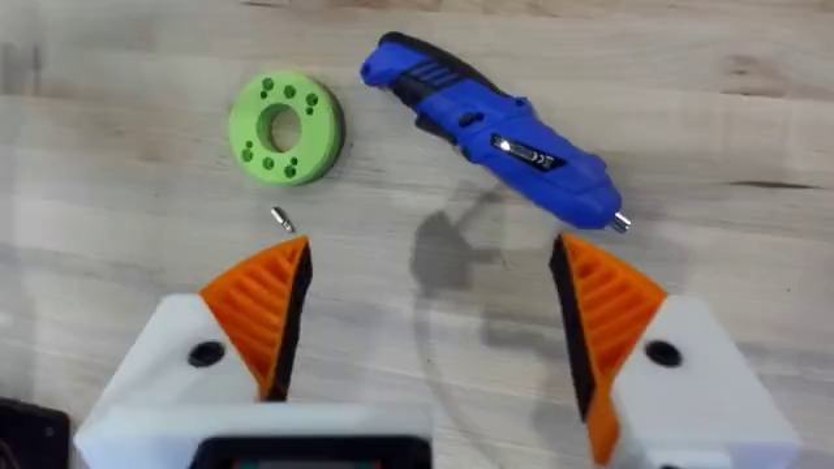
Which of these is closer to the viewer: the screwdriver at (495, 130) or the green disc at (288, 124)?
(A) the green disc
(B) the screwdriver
(B)
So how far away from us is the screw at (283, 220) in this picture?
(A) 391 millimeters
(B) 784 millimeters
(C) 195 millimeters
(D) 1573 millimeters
(A)
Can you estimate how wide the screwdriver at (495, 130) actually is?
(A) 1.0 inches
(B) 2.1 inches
(B)
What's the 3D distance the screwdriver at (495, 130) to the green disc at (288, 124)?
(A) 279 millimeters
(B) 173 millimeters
(B)
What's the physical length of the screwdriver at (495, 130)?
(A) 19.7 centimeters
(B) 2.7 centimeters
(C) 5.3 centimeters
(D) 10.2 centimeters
(A)
